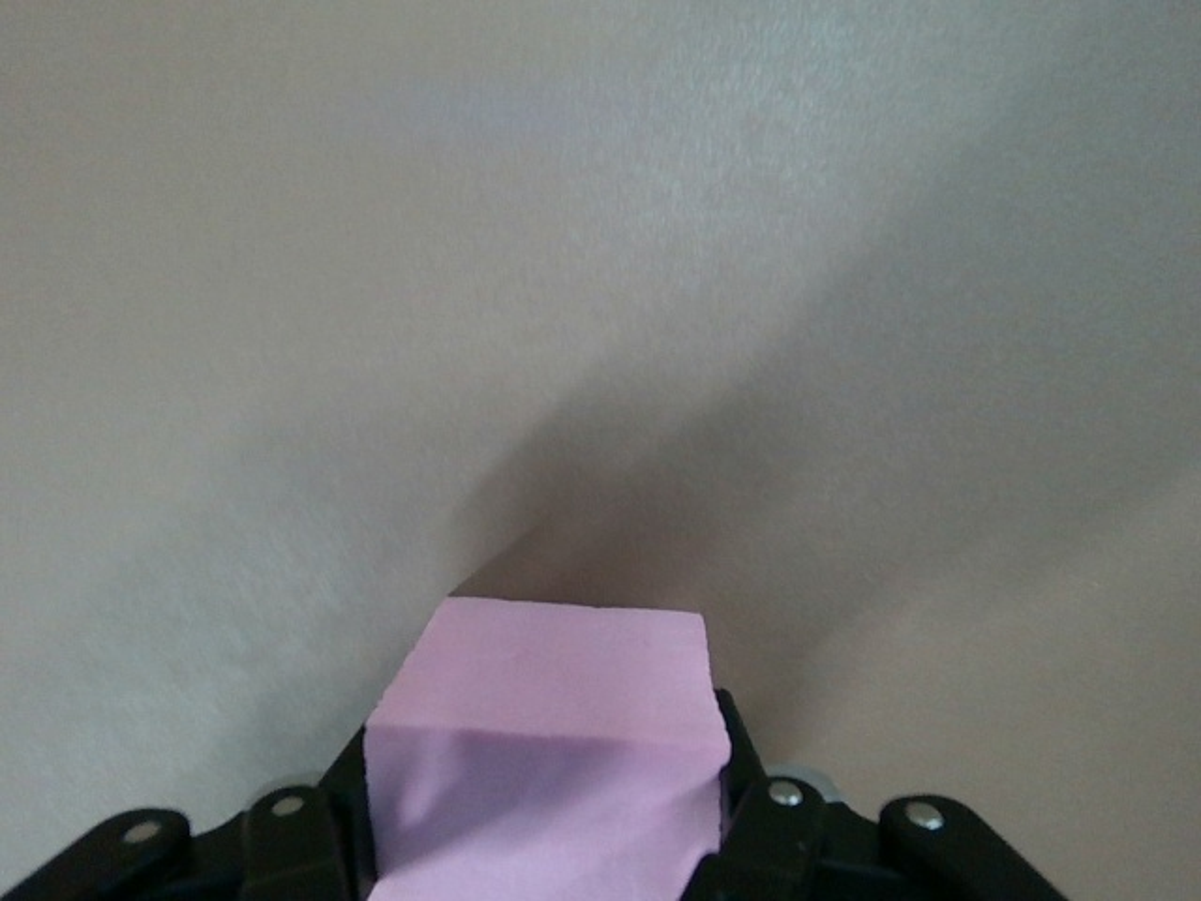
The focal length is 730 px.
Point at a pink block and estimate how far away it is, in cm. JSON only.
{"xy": [548, 746], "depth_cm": 11.8}
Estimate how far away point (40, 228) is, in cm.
15.9
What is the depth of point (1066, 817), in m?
0.18
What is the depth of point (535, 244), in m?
0.16
